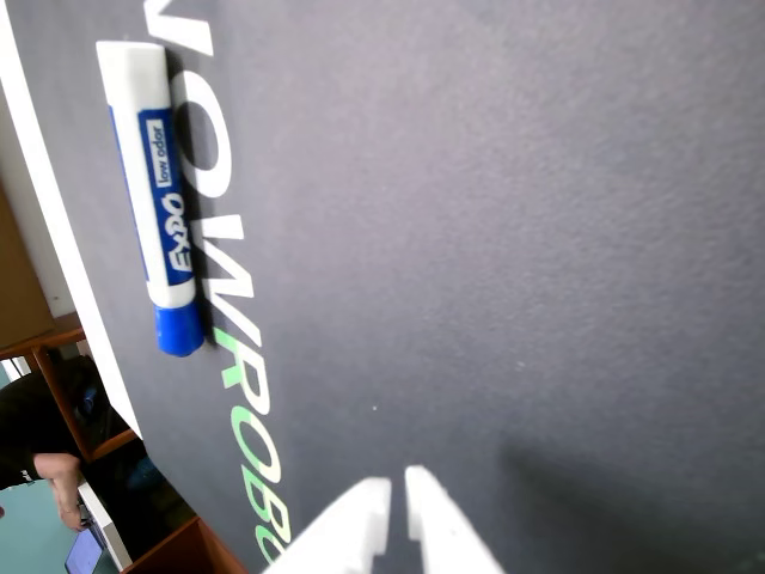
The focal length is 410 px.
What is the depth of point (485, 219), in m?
0.078
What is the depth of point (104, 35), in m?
0.155
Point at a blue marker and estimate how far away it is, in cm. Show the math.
Pixel: (155, 197)
Edge pixels: (130, 42), (175, 355)
Span in pixels = √((175 − 130)² + (355 − 42)²) = 316 px
Real span ≈ 11.5 cm
Distance from the camera = focal length × real span ÷ span in pixels = 410 × 11.5 ÷ 316 = 14.9 cm
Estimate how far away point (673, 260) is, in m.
0.061
